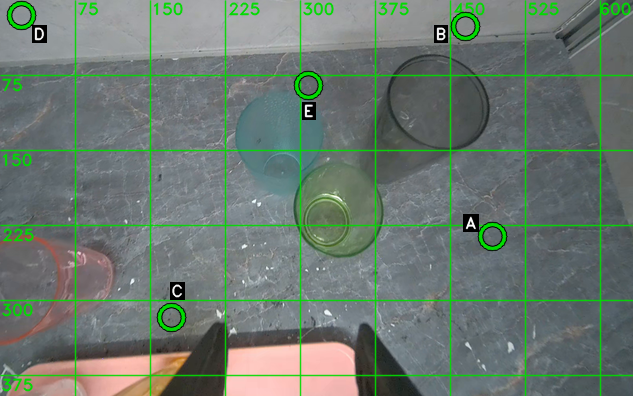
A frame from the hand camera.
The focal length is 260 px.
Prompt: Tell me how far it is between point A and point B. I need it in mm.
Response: 294

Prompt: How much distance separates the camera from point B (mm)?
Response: 413

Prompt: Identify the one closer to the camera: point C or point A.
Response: point C

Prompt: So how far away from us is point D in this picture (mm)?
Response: 293

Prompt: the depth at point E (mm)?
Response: 373

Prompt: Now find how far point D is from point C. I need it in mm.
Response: 411

